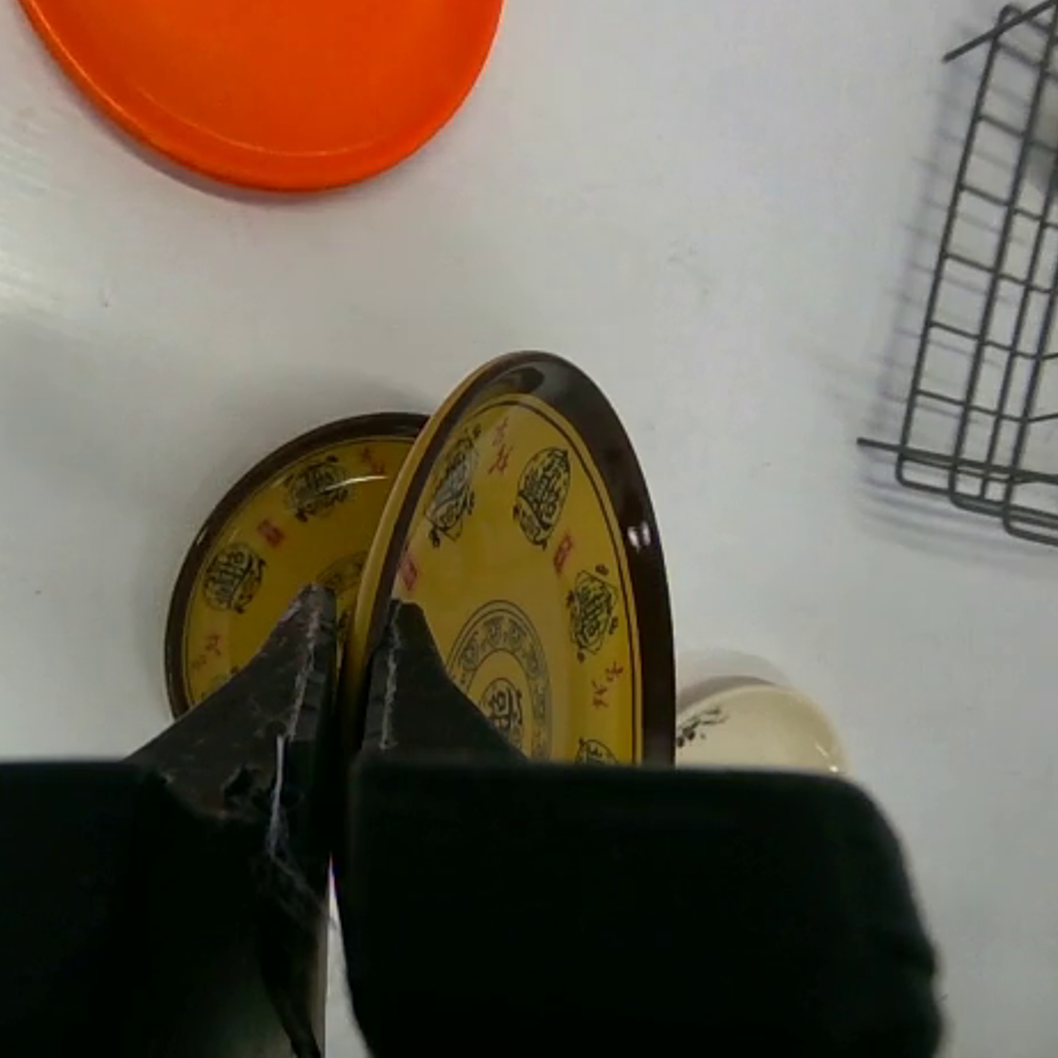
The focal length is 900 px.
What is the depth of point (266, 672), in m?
0.107
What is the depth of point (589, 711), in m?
0.226
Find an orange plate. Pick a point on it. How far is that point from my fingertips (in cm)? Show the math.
Where the fingertips would meet: pixel (361, 617), depth ≈ 14.9 cm
Orange plate: pixel (289, 74), depth ≈ 27.4 cm
Forward = object depth - fingertip depth = 27.4 - 14.9 = 12.5 cm
Right of the fingertips ≈ -2.7 cm
Down from the fingertips ≈ -15.2 cm
Straight-line distance = √(forward² + right² + down²) = √(12.5² + (-2.7)² + (-15.2)²) = 19.9 cm
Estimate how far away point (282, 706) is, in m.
0.096
